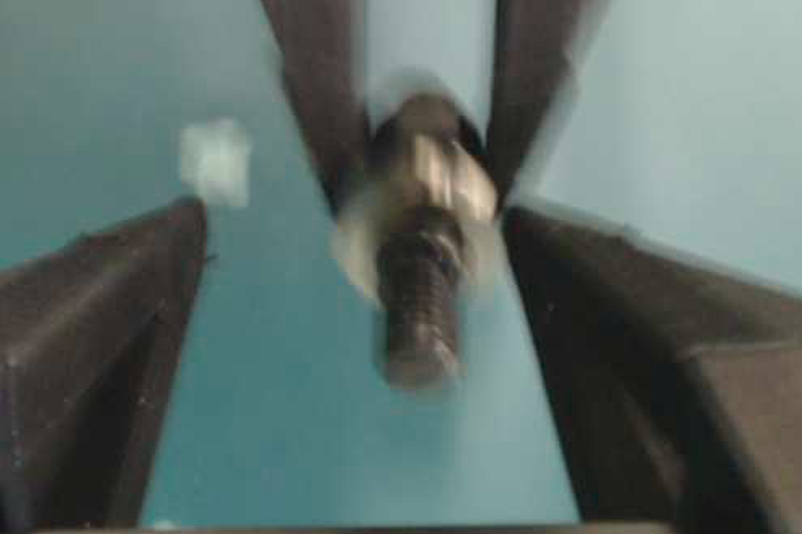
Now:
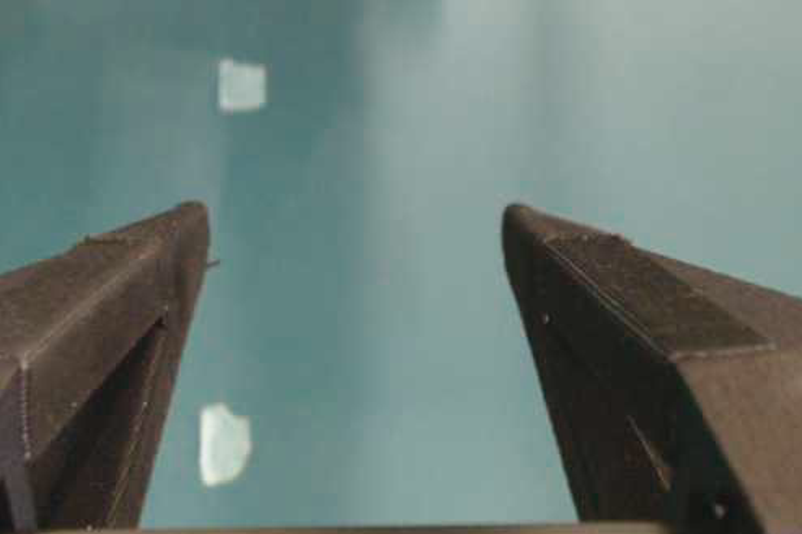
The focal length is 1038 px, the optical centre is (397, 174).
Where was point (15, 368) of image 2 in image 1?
on the gripper
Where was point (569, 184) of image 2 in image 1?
out of view
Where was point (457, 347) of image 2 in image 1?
out of view
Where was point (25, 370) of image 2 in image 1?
on the gripper
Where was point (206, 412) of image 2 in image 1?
out of view
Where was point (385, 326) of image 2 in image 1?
out of view
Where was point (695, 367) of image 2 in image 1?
on the gripper
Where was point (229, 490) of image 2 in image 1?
out of view
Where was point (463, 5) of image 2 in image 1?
[477, 391]
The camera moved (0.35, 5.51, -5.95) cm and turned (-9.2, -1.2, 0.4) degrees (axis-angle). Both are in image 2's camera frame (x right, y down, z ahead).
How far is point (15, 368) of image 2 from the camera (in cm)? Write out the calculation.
Match in image 1: it moves with the camera, so can't triangulate
Estimated depth ≈ 8.0 cm
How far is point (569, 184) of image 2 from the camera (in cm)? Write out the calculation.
Match in image 1: out of view, so can't triangulate
Estimated depth ≈ 26.5 cm
